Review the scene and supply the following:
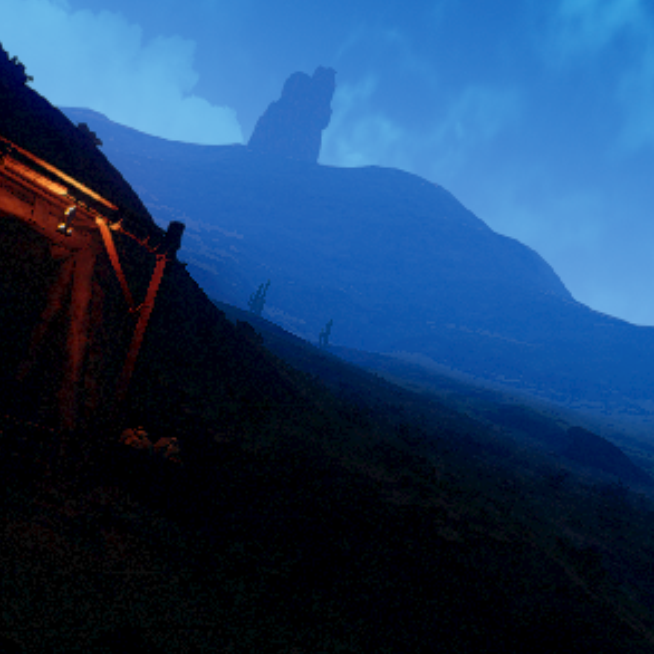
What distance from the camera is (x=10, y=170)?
11.4m

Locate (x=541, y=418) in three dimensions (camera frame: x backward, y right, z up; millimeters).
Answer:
(-63792, 17744, -7559)

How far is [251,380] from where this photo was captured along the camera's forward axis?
17359mm

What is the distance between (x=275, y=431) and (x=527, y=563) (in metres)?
4.89

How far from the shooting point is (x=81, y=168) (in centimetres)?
1577

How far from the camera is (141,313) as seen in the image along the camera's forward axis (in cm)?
1222

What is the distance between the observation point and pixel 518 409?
64.3 metres

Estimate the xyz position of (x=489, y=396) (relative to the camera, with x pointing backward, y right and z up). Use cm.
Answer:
(-7306, 1549, -655)

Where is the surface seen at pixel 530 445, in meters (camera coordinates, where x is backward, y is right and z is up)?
(-52.46, 13.80, -8.09)

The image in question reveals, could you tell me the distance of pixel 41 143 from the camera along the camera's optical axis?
587 inches

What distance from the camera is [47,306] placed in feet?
44.0

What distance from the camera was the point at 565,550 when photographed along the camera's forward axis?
15.9 meters

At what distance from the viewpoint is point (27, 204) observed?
1234cm
